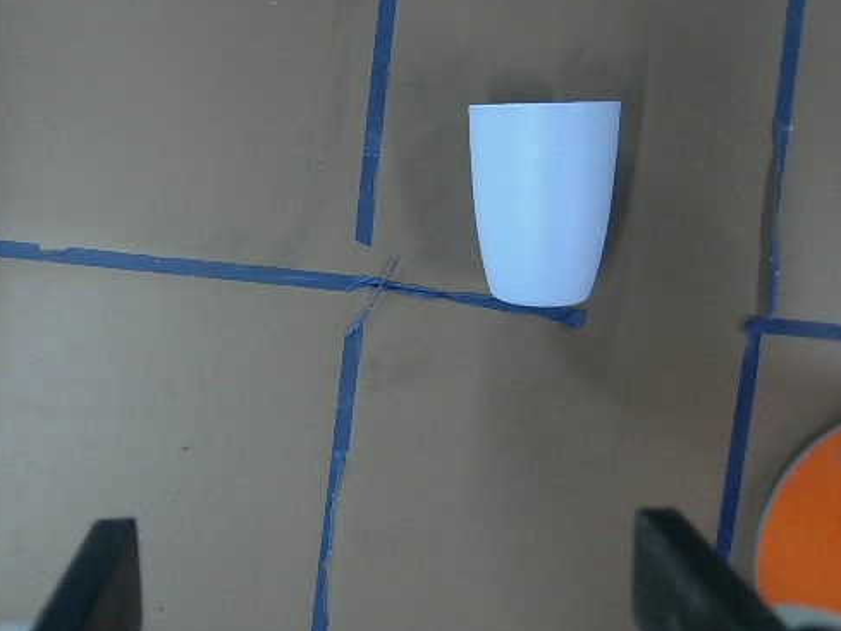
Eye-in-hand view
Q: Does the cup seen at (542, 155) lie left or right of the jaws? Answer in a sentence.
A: With respect to the fingers, the cup seen at (542, 155) is located on the right.
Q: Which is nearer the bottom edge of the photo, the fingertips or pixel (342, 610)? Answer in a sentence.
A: Pixel (342, 610) is closer to the bottom edge than the fingertips.
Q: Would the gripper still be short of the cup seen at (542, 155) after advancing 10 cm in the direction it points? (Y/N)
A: Y.
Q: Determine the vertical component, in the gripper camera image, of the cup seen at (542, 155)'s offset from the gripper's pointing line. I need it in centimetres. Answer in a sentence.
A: In the gripper frame, the vertical correction needed to align with the cup seen at (542, 155) is 7.6 cm up.
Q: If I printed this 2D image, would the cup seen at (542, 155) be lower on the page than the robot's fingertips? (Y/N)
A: N.
